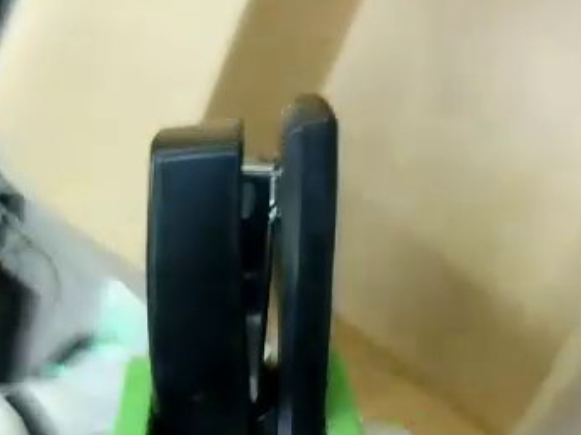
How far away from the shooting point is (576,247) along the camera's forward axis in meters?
0.267

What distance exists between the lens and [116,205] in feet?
0.980

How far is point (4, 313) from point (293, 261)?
198.6cm

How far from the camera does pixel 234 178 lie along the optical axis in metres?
0.107

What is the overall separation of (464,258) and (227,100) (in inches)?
5.39

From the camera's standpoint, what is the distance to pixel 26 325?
6.308ft

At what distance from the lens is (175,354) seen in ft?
0.370

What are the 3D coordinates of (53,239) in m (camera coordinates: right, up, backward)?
(-0.734, -0.067, -1.823)

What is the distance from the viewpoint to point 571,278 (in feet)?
0.880

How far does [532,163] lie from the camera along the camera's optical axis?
0.909 feet

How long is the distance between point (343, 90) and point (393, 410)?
0.166 meters

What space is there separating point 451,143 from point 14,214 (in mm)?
1910

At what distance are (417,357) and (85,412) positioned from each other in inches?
11.26

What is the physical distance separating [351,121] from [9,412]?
32.6 centimetres

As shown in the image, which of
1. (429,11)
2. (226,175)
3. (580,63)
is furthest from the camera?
(429,11)

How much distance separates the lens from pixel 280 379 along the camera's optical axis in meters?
0.117

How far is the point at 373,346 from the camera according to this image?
0.320m

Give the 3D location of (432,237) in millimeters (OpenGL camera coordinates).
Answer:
(72, -10, -305)

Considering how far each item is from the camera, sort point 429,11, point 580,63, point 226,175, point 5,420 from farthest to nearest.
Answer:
1. point 5,420
2. point 429,11
3. point 580,63
4. point 226,175

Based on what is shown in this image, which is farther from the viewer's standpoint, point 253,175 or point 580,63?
point 580,63

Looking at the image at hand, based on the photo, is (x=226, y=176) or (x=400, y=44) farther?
(x=400, y=44)

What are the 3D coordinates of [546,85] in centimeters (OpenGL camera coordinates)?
(12.2, 6.2, -27.1)

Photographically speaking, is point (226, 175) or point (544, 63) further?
point (544, 63)
